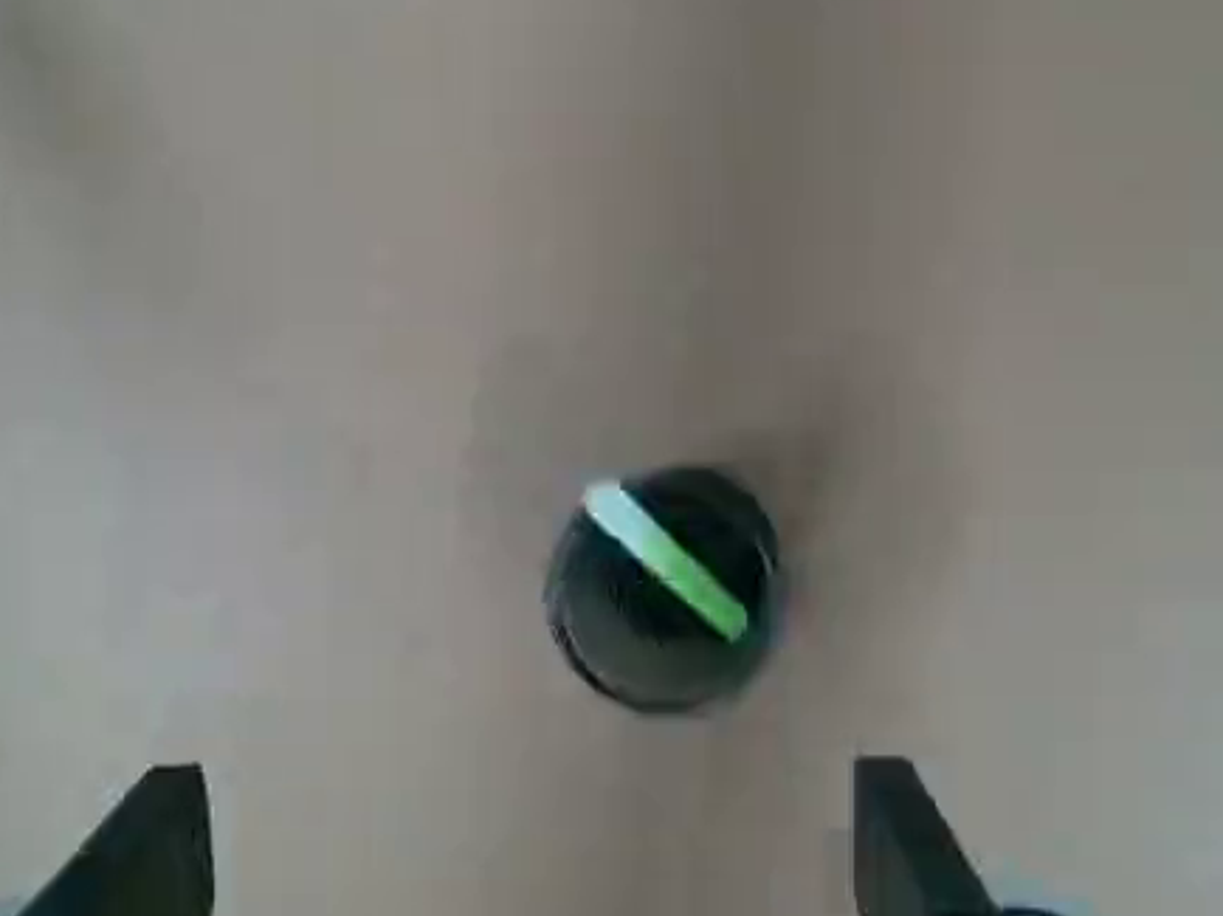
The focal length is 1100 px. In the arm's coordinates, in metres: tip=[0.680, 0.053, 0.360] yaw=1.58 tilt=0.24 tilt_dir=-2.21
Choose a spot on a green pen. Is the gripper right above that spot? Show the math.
Green pen: at (669, 559)
Going straight down, the gripper lands at: (725, 528)
Gap right in the image ≈ -0.018 m
Gap up in the image ≈ -0.007 m
Image right, in the arm's axes = (cos(yaw), sin(yaw)) = (cos(1.58), sin(1.58)) = (-0.009, 1.000)
Image up, in the arm's axes = (-sin(yaw), cos(yaw)) = (-1.000, -0.009)
Move = gap right · image right + gap up · image up = -0.018 · (-0.009, 1.000) + (-0.007) · (-1.000, -0.009) = (0.007, -0.018) m
Goal = tip + move = (0.680, 0.053) + (0.007, -0.018) = (0.687, 0.035) m
Distance to move = √(0.007² + (-0.018)²) = 0.019 m
Lined up (within 0.02 m)? 0.019 < 0.02, so yes
